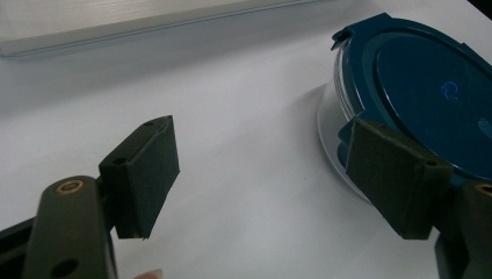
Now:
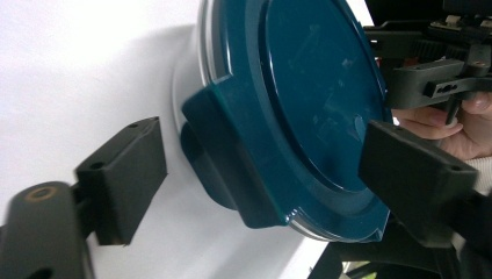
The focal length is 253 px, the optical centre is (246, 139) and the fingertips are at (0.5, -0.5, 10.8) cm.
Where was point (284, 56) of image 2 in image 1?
[398, 88]
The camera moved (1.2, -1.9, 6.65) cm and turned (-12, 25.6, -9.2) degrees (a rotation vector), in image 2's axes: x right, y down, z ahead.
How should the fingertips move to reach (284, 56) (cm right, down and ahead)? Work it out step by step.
Same point in image 1: (398, 88)
Lens distortion: small
With the camera's turn undone = (398, 88) rotated by (12, -25.6, 9.2) degrees = (283, 56)
Shift in x = 283 - 284 = -1 px, too small to triangulate
Estimated depth: about 9.9 cm
Right of the camera = (x - centre x) * depth / focal length = (284 - 246) * 9.9 / 253 = 1.5 cm
Down from the camera = (y - centre y) * depth / focal length = (56 - 139) * 9.9 / 253 = -3.2 cm
From the fingertips = (right, down, depth) - fingertips = (1.5, -3.2, 9.9) - (0.5, -0.5, 10.8) = (1.0, -2.7, -0.9) cm
If I closed now, would that point be between the fingertips? no
